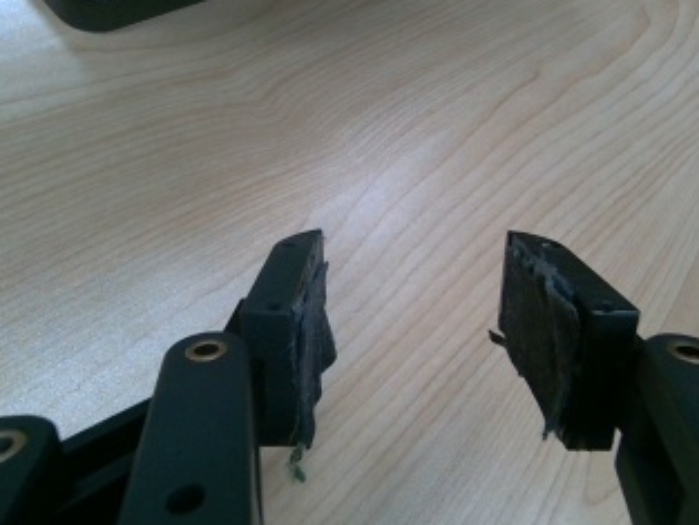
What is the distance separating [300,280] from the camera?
0.287 ft

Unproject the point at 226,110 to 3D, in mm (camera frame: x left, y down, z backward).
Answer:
(44, -54, -174)

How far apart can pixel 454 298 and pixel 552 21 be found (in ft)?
0.628

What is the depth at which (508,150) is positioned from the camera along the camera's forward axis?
0.210 m

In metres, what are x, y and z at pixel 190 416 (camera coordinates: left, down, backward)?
(0.020, 0.019, -0.061)

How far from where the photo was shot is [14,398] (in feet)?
0.392

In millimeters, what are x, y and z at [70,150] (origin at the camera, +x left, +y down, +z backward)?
(85, -34, -150)

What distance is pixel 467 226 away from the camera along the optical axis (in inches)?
7.27

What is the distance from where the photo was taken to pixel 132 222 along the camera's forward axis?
14.7cm

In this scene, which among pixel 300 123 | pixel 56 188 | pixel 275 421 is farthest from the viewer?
pixel 300 123

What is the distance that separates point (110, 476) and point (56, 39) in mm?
159

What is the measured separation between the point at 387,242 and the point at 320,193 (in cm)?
2.9

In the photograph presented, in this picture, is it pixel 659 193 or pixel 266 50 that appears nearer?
pixel 266 50

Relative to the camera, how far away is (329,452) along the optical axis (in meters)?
0.136

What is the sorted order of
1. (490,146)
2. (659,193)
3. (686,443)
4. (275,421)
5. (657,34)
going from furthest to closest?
1. (657,34)
2. (659,193)
3. (490,146)
4. (275,421)
5. (686,443)

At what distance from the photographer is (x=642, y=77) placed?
270 mm

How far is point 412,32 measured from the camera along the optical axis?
0.732 ft

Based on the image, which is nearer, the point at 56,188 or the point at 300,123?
the point at 56,188

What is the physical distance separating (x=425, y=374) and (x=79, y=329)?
100mm

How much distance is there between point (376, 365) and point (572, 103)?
0.576 feet

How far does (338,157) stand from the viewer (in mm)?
180

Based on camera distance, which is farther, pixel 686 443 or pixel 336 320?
pixel 336 320

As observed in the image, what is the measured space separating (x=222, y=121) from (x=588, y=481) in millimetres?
173
